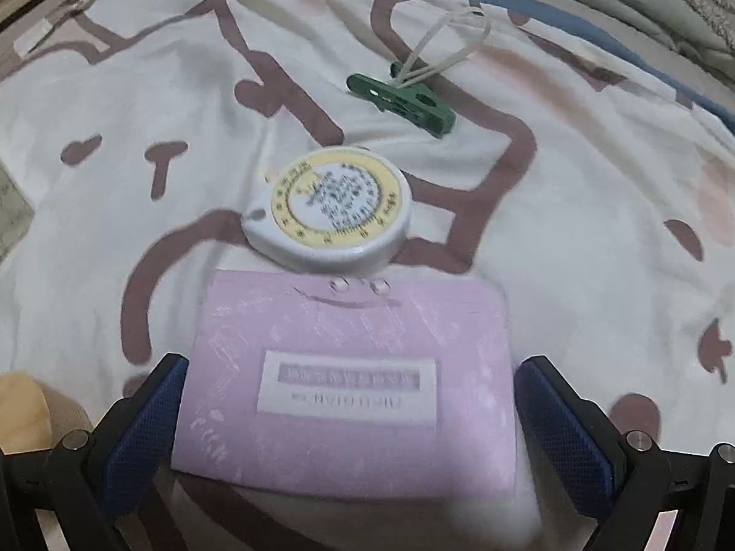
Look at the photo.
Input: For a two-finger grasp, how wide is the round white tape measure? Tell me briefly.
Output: Probably around 5.4 centimetres.
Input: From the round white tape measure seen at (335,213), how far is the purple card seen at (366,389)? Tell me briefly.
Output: Roughly 5.6 centimetres.
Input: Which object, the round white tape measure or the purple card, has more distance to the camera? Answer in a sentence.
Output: I'd go with the round white tape measure.
